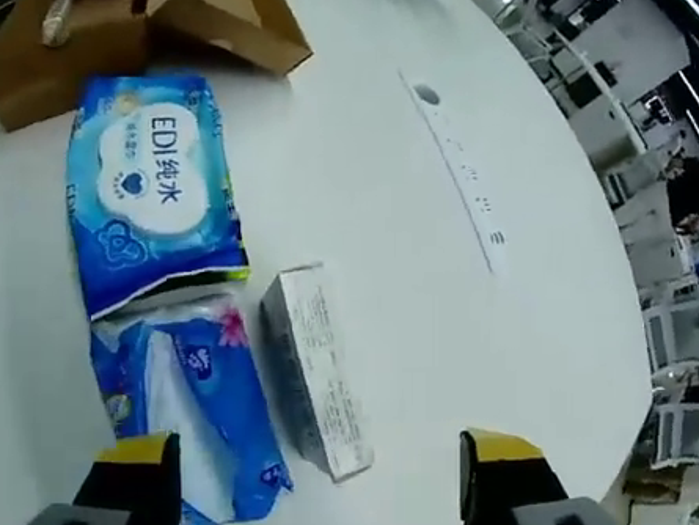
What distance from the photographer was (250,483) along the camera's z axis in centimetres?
13.3

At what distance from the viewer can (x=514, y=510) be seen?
0.06m

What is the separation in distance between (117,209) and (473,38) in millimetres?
799

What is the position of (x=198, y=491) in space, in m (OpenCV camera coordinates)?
(-0.070, 0.107, 0.117)

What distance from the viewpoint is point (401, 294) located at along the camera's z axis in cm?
27.6

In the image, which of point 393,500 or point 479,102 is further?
point 479,102

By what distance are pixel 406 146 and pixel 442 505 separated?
357mm

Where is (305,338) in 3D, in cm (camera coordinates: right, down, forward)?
(-2.3, 3.9, 16.7)

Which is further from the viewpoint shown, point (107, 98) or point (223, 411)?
point (107, 98)

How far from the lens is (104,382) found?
0.13 metres

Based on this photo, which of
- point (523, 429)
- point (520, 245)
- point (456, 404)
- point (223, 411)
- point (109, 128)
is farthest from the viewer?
point (520, 245)

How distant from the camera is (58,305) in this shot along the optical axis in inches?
6.31

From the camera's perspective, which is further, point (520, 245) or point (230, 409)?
point (520, 245)

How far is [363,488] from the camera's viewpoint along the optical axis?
0.682ft

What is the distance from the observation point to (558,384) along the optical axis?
13.35 inches

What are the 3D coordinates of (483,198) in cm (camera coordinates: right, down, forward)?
(16.0, -7.8, 37.1)

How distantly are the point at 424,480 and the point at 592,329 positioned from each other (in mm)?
385

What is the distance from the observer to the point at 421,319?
0.28 meters

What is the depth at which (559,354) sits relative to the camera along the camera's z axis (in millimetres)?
356

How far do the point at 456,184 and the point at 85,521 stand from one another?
39.5 cm

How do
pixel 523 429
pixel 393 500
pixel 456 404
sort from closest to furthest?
pixel 393 500
pixel 456 404
pixel 523 429

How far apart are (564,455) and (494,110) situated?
0.53 meters

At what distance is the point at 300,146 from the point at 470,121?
0.28 m
